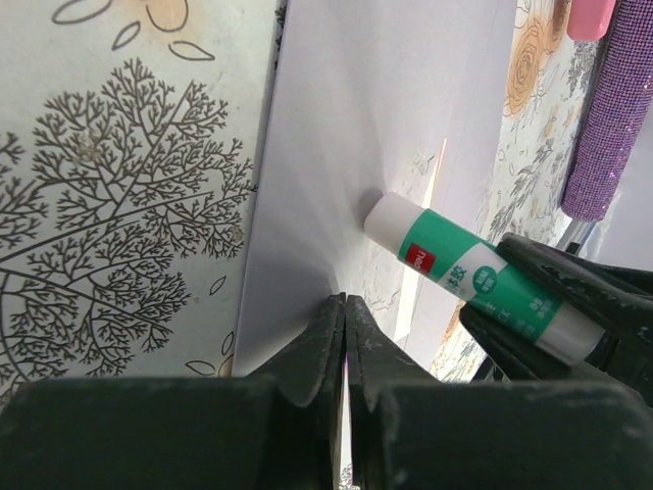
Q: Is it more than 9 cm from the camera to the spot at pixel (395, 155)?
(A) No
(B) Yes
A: (B)
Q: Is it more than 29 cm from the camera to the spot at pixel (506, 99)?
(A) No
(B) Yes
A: (A)
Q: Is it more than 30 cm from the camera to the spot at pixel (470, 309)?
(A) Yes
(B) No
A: (B)
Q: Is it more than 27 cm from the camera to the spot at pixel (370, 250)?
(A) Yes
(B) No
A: (B)
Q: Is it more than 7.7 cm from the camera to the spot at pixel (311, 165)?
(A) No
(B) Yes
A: (B)
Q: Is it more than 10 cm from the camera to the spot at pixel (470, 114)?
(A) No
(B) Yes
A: (B)
